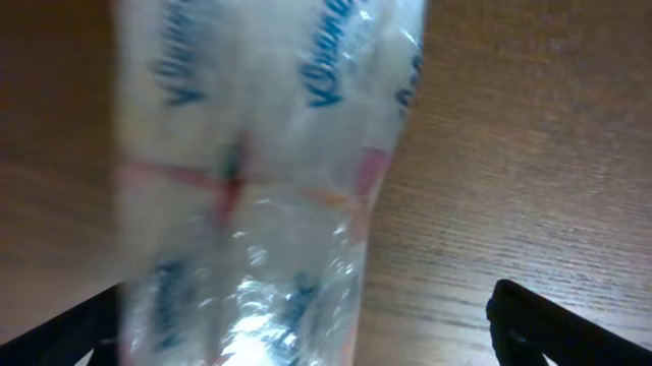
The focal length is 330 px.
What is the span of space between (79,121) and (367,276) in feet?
0.43

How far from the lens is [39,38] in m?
0.12

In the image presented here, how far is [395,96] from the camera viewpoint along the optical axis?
12.2 centimetres

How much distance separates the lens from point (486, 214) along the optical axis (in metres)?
0.14

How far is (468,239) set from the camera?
13.8 centimetres

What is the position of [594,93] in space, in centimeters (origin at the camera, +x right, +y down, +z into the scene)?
(10.1, -3.5, 12.4)

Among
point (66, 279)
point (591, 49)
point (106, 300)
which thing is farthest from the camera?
point (66, 279)

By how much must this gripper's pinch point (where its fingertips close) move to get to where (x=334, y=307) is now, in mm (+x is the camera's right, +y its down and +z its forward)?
(4, 19, 45)

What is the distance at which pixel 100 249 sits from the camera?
0.459 ft

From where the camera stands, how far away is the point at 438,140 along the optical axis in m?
0.13

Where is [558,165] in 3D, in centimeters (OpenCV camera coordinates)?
(9.2, -0.8, 13.1)

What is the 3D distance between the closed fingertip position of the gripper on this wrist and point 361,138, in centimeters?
6.0

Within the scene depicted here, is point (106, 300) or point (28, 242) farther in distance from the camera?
point (28, 242)

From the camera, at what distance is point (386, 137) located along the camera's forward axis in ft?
0.41

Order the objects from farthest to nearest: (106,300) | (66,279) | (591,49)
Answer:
(66,279) > (591,49) > (106,300)

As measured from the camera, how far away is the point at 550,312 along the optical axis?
0.07m

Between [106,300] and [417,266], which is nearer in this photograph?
[106,300]

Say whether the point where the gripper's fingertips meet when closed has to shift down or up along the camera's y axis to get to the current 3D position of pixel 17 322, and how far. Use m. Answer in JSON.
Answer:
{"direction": "down", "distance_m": 0.029}

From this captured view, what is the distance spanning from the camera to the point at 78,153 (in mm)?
130

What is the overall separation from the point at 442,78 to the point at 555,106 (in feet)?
0.15

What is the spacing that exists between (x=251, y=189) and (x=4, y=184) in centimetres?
10.3

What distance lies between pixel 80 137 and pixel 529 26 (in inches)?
6.87

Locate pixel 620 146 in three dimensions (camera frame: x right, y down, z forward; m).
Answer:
(0.115, -0.015, 0.129)

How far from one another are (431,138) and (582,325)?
78 millimetres

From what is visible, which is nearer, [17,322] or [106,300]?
[106,300]

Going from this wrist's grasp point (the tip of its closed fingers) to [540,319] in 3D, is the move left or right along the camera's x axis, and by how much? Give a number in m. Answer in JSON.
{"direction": "right", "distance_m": 0.050}

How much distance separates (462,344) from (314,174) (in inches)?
4.11
